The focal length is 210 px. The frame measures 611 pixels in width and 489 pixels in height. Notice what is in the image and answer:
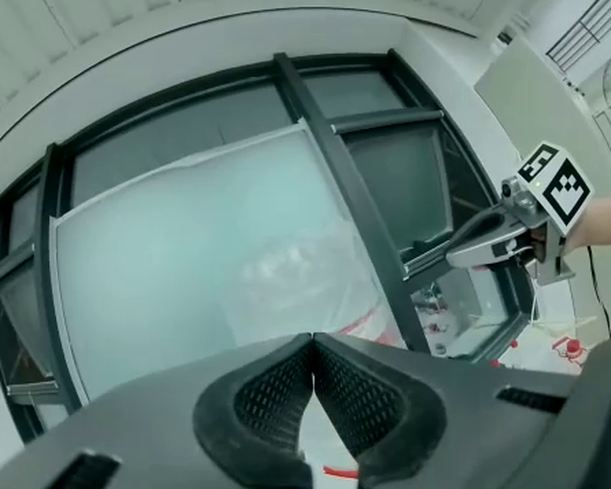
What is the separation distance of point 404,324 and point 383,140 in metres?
1.022

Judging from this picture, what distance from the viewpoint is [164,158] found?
101.0 cm

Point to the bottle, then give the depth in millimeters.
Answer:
(291, 278), 277 millimeters

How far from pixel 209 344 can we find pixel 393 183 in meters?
1.297

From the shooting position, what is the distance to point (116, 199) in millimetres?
843

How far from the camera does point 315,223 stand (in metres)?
0.949

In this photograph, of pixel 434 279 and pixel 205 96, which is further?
pixel 205 96

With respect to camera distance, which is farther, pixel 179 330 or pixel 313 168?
pixel 313 168

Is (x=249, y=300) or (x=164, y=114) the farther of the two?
(x=164, y=114)

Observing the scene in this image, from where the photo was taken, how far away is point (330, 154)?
2.962ft

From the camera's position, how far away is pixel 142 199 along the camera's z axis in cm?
86.2

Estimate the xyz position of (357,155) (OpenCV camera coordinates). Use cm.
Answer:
(30.1, -50.9, 111.1)

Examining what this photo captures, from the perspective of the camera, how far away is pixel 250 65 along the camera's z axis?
1.035m

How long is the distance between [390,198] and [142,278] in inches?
54.82

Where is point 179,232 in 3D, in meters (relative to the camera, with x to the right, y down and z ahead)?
(-0.577, -0.050, 0.860)

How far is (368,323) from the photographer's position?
11.24 inches

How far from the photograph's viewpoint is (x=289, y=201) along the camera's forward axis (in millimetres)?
950

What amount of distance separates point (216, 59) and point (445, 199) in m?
1.760
